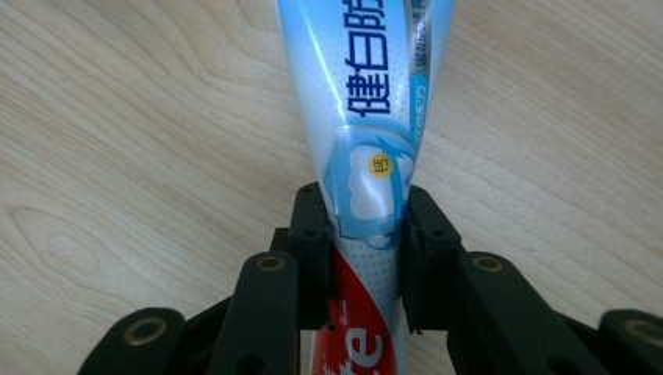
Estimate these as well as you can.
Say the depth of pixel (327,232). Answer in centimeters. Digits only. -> 8.0
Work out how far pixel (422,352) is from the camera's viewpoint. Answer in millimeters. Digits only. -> 133
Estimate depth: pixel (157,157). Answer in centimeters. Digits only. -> 13.8
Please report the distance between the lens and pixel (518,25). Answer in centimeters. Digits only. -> 12.7
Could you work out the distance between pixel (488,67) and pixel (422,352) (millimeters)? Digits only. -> 113
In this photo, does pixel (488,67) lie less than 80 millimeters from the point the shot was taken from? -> no
